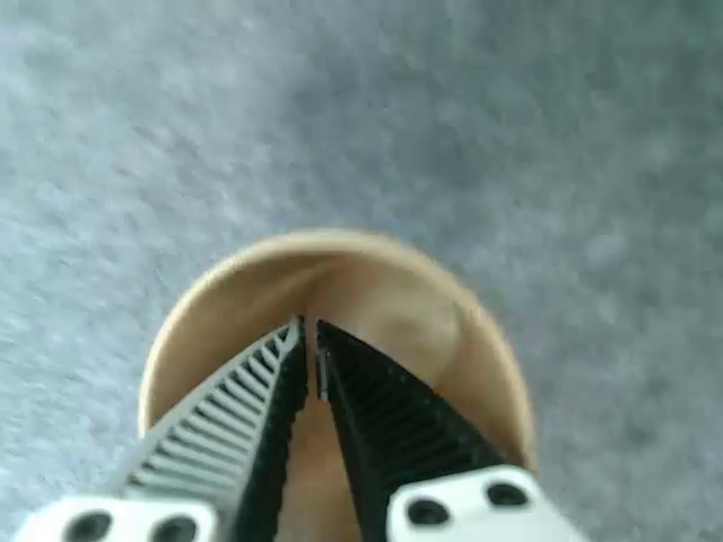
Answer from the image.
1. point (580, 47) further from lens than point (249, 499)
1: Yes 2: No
1
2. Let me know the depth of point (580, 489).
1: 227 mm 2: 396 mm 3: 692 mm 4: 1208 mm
1
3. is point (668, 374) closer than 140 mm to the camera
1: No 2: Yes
1
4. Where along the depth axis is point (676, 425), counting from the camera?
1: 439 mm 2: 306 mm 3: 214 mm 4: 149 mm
3
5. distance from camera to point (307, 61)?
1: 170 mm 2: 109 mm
1
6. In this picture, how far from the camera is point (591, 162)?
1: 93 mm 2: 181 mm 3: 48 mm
2
